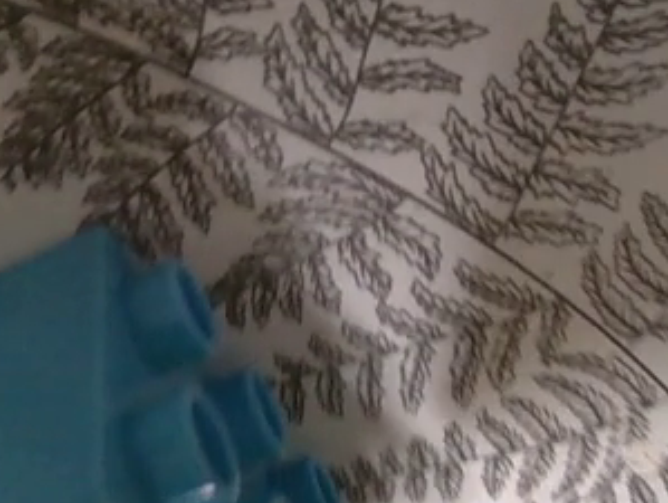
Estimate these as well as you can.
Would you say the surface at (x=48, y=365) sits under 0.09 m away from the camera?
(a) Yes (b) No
a
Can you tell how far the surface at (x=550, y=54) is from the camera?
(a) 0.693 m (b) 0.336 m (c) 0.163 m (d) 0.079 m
d
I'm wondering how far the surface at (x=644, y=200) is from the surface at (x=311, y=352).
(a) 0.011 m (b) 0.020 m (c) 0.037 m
c
